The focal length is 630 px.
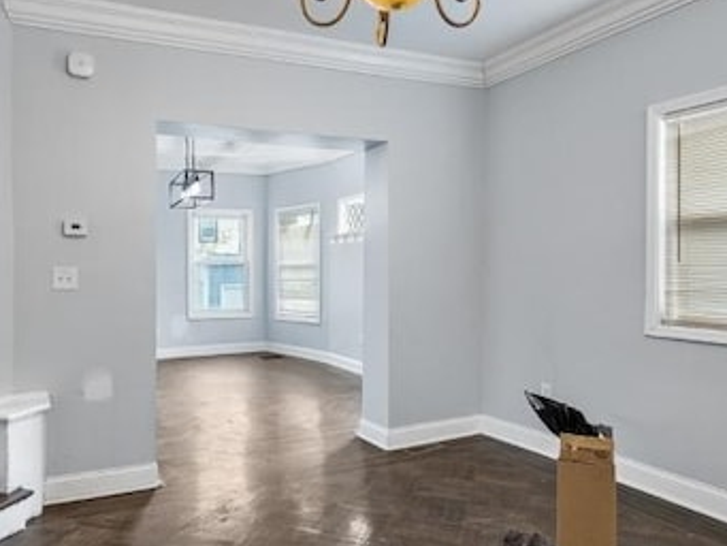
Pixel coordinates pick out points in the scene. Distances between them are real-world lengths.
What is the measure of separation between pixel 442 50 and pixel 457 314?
1.88 m

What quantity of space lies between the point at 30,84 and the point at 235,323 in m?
6.80

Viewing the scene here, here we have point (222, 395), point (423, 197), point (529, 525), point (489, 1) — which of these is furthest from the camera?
point (222, 395)

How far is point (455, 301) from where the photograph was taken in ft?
16.1

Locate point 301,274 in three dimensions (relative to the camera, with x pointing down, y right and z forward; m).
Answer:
(0.04, -0.97, 9.57)

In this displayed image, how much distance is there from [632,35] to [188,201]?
6.20 meters

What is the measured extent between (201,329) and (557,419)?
768 centimetres

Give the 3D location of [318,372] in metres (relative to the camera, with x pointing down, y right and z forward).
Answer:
(1.31, -0.60, 8.08)

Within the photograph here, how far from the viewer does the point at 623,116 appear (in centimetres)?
399

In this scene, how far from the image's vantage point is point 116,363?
3.54 m

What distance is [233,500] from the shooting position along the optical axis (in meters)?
3.40

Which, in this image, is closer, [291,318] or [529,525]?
[529,525]

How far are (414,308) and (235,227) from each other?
5873 millimetres

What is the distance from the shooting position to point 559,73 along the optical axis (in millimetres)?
4446

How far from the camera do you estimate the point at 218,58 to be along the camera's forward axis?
157 inches

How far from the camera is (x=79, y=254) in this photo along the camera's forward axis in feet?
11.4

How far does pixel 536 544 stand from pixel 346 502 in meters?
1.65

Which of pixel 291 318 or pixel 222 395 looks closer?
pixel 222 395

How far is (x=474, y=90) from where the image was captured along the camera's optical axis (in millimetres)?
5061

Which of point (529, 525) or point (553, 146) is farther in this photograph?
point (553, 146)

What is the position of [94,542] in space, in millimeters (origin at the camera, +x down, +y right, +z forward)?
(1285, -1283, 2780)

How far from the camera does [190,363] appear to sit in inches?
347

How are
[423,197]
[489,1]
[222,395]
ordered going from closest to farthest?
[489,1]
[423,197]
[222,395]
